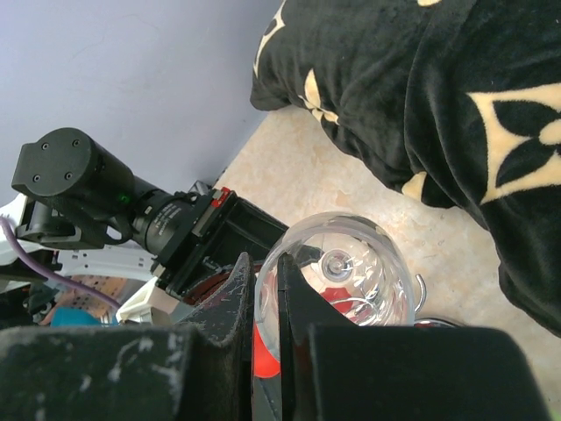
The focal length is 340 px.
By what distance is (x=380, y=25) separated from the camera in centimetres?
39.7

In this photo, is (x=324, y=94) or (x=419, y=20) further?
(x=324, y=94)

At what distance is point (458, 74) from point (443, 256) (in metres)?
0.26

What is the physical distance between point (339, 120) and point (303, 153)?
0.20m

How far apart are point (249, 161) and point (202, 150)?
140 millimetres

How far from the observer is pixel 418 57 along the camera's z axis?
349 millimetres

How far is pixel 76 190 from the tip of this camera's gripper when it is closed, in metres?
0.18

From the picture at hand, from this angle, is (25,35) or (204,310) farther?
(25,35)

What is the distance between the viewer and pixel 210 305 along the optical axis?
0.09m

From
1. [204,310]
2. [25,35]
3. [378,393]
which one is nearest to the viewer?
[378,393]

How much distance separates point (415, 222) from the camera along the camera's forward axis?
0.52 m

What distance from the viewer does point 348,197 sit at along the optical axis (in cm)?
61.4

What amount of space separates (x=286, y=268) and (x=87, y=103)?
2.426 feet

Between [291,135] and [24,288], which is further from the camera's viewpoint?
[24,288]

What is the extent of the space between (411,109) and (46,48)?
634 mm

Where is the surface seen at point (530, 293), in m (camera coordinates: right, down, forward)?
(0.232, 0.074, 0.314)

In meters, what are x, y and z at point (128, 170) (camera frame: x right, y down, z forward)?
(-0.131, -0.037, 0.296)

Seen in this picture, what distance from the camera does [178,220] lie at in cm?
29.7

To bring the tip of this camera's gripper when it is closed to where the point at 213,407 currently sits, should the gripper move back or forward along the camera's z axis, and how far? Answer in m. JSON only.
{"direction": "back", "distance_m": 0.111}

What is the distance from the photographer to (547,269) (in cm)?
29.3

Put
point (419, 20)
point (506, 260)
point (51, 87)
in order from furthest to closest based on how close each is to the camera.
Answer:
point (51, 87)
point (419, 20)
point (506, 260)

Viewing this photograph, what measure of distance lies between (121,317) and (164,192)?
117 mm

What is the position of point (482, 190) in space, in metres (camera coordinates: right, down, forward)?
(0.192, -0.021, 0.323)

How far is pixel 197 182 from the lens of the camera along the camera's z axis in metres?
0.95

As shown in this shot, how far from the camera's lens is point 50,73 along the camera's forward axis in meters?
0.63

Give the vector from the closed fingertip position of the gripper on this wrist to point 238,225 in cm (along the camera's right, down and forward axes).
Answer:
(-3.2, -0.9, 14.9)

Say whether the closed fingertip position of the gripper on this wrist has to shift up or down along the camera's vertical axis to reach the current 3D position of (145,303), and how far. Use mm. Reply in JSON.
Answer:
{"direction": "down", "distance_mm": 53}
